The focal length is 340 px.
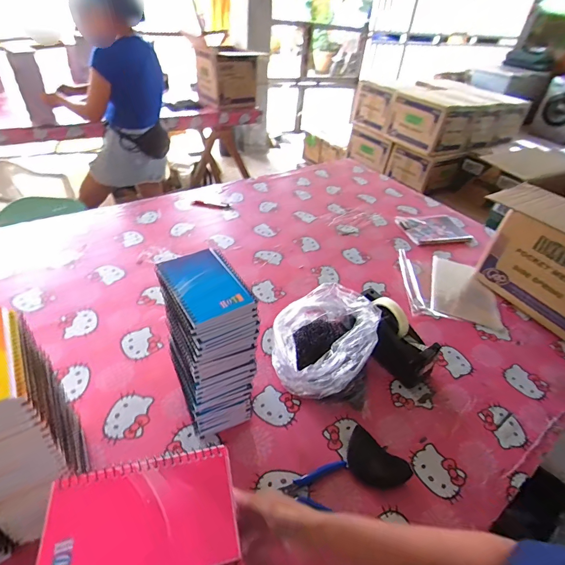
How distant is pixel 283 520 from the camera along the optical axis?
1.340 feet

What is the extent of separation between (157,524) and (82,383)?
0.472 metres

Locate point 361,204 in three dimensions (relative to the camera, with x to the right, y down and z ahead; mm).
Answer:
(306, -300, 1325)

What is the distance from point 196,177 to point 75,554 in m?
2.448

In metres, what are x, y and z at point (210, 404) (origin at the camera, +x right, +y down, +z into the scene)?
(-0.110, 0.185, 0.520)

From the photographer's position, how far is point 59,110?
5.671 ft

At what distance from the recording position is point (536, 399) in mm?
707

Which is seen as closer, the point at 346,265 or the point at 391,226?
the point at 346,265

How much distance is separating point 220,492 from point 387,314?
1.678 ft

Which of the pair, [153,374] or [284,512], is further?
[153,374]

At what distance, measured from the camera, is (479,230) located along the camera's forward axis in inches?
48.61

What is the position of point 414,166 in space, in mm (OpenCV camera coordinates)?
(901, -790, 2341)

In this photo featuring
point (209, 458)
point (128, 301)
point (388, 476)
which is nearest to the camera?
point (209, 458)

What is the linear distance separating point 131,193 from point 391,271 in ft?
5.615

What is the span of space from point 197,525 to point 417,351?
525 millimetres

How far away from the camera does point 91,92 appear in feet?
4.727

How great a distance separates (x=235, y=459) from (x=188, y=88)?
2.433 m

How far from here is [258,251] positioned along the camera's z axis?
3.299ft

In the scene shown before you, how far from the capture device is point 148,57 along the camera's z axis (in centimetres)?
153.3

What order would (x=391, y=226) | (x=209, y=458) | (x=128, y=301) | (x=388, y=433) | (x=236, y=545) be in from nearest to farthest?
(x=236, y=545) → (x=209, y=458) → (x=388, y=433) → (x=128, y=301) → (x=391, y=226)

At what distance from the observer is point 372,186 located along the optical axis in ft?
4.770

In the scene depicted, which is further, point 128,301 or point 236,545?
point 128,301

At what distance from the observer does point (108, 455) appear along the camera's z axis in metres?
0.546
